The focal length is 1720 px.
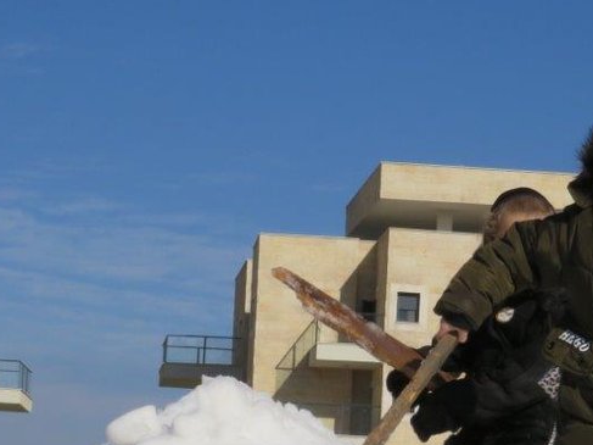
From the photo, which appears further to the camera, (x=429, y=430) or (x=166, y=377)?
(x=166, y=377)

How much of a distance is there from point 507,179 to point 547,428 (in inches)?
1457

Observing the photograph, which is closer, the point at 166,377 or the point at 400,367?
the point at 400,367

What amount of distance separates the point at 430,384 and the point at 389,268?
3356 centimetres

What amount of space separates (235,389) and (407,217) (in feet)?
130

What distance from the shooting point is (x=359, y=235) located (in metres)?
46.0

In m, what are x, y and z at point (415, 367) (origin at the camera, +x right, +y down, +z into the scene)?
(0.38, 0.47, 5.53)

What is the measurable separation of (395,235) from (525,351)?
1332 inches

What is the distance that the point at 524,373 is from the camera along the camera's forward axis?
5186mm

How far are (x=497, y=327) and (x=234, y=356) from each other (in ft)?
126

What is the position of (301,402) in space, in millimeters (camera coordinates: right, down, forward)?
(113, 4233, 40370)

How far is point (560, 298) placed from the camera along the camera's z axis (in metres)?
4.87

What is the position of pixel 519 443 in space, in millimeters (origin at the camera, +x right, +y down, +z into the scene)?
(682, 675, 5217)

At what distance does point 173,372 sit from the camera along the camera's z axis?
4396 centimetres

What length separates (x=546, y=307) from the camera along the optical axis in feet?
16.3

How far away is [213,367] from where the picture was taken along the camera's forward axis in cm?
4335

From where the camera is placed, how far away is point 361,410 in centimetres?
3802

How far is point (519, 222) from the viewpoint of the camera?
17.0 feet

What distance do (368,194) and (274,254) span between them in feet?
12.5

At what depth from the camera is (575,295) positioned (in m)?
4.79
